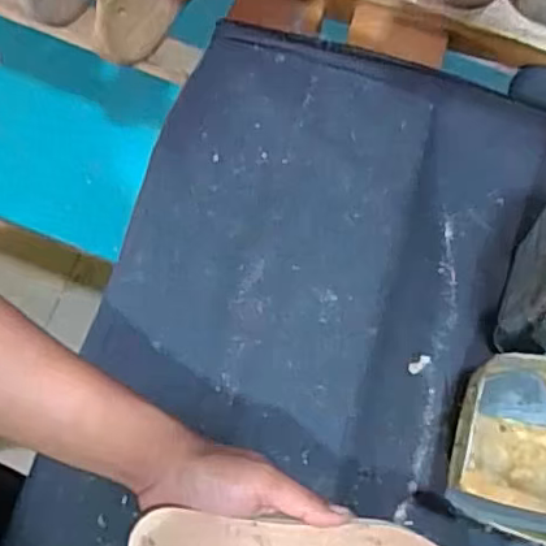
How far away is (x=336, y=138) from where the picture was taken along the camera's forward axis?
626 millimetres

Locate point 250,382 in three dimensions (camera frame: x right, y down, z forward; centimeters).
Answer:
(-1.8, 8.7, 57.0)

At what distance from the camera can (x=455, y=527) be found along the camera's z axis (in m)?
0.549

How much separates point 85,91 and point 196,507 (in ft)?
2.158

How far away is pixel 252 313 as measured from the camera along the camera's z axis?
58.8 centimetres

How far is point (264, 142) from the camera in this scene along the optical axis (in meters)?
0.628

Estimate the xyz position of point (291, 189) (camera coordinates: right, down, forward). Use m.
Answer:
(0.016, -0.071, 0.617)

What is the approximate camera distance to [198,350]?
58.0cm

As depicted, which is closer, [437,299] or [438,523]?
[438,523]

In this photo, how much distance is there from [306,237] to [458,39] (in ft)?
0.808

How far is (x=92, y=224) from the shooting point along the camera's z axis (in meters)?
0.899

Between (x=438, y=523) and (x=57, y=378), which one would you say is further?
(x=438, y=523)

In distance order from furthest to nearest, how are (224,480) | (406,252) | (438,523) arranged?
(406,252) → (438,523) → (224,480)

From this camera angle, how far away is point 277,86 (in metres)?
0.642

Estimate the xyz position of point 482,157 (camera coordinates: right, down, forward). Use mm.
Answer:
(184, -101, 631)

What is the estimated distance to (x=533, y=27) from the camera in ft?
1.499

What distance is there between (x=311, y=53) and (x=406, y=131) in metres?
0.111

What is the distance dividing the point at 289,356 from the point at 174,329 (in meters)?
0.094

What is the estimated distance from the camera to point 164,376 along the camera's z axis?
1.882ft

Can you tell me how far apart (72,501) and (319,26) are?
1.513 feet

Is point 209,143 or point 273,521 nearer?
point 273,521

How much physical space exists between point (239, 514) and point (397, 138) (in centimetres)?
34.4

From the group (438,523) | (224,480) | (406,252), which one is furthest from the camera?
(406,252)
